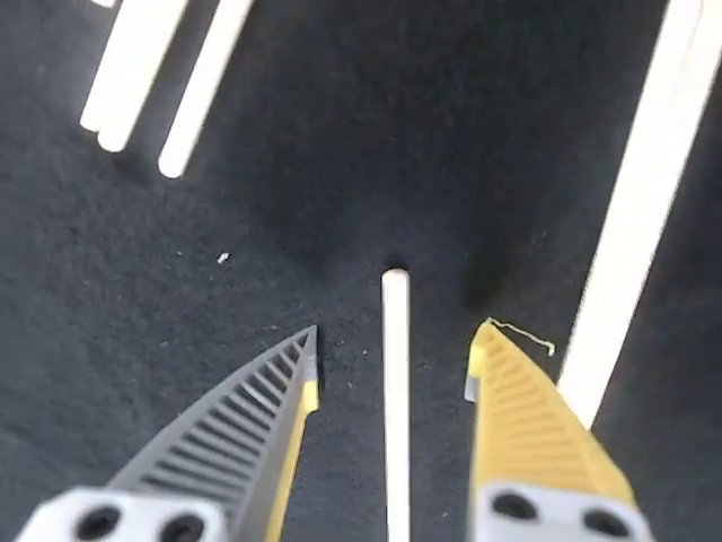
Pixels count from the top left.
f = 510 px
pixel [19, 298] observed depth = 155 millimeters
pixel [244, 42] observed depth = 119 millimeters
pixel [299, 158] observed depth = 128 millimeters
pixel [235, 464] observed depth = 85 millimeters
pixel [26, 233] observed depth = 146 millimeters
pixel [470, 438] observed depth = 152 millimeters
